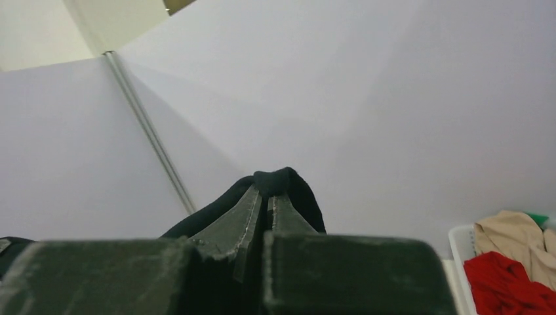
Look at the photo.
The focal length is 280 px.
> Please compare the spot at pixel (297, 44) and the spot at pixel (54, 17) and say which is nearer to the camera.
The spot at pixel (297, 44)
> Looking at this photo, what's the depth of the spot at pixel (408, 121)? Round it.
72 centimetres
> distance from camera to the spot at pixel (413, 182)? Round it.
78 centimetres
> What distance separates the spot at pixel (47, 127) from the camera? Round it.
83 centimetres
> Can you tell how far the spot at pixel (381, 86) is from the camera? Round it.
71 centimetres
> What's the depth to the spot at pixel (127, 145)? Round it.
103 centimetres
